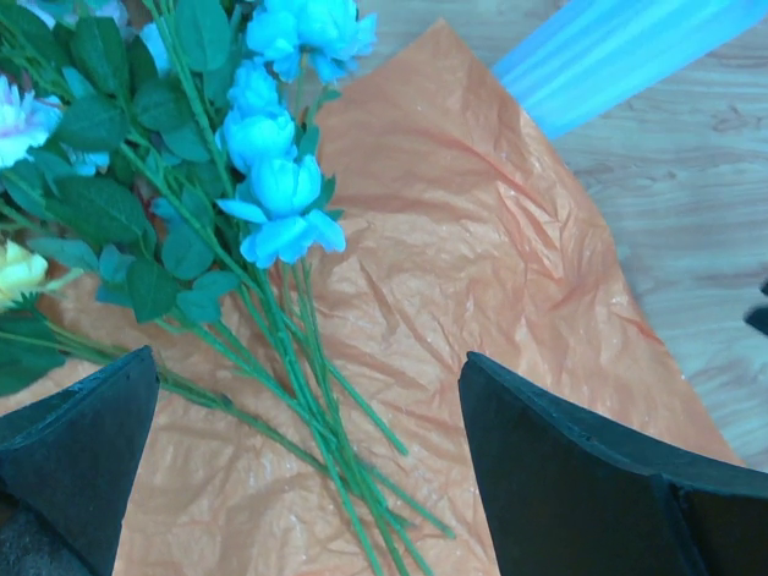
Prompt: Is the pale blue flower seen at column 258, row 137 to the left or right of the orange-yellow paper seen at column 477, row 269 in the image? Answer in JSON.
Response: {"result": "left"}

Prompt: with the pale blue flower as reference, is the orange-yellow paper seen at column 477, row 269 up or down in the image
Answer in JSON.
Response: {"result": "down"}

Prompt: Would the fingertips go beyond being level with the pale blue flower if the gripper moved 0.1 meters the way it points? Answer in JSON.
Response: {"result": false}

